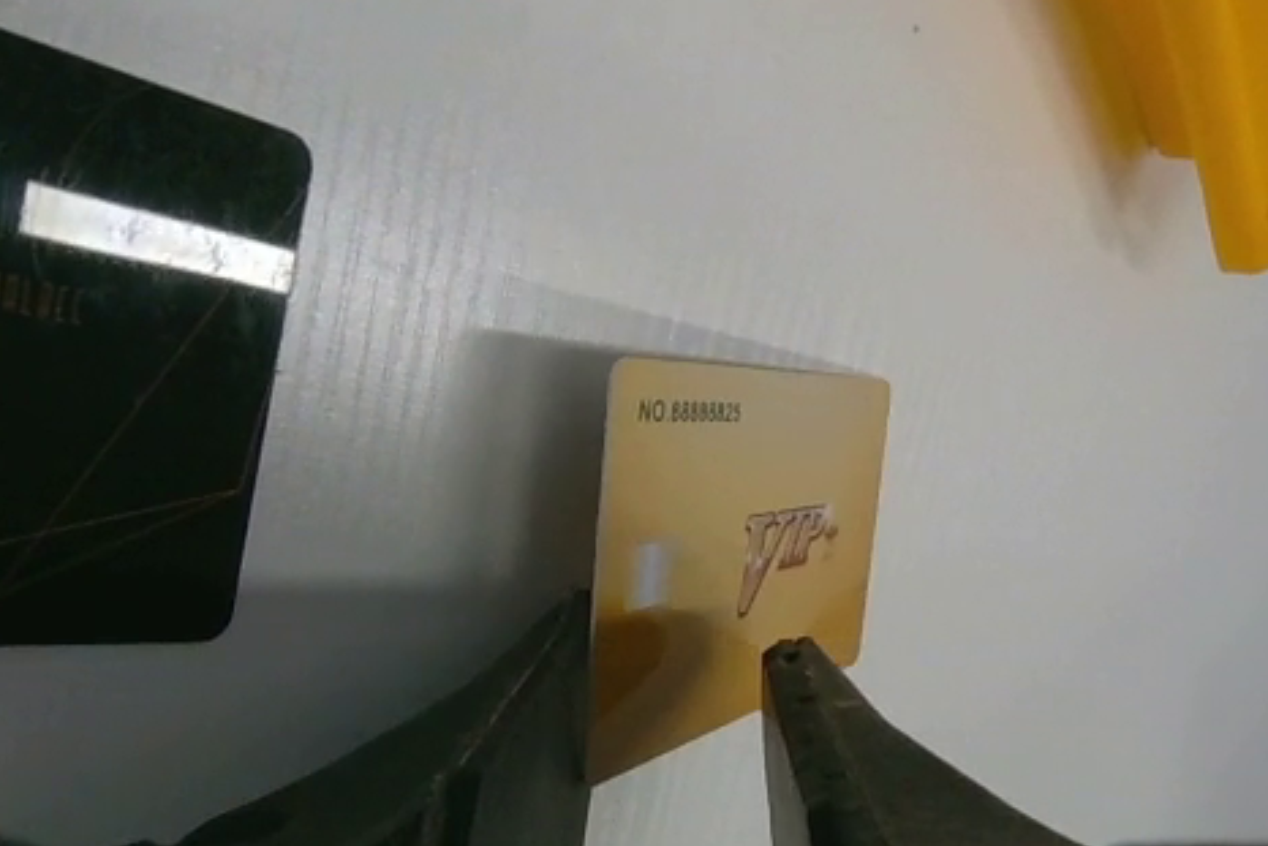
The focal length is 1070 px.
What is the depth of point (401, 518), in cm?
12.7
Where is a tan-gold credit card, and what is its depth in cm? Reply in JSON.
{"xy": [738, 471], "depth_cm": 15.9}
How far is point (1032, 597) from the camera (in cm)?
26.6
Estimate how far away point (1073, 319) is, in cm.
24.5
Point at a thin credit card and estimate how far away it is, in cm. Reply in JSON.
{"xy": [66, 235], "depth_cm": 9.5}
